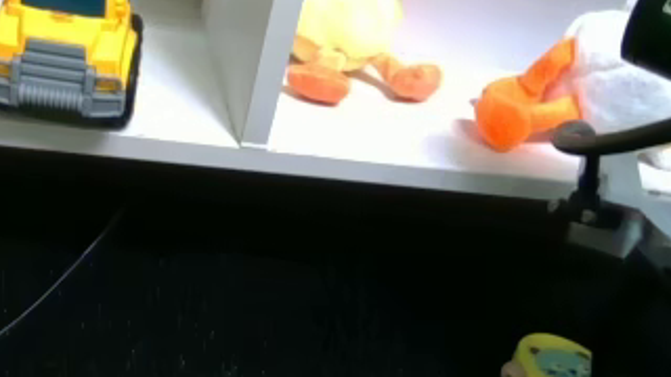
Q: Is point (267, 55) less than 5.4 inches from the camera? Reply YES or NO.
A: NO
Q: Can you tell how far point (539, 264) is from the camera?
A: 467 millimetres
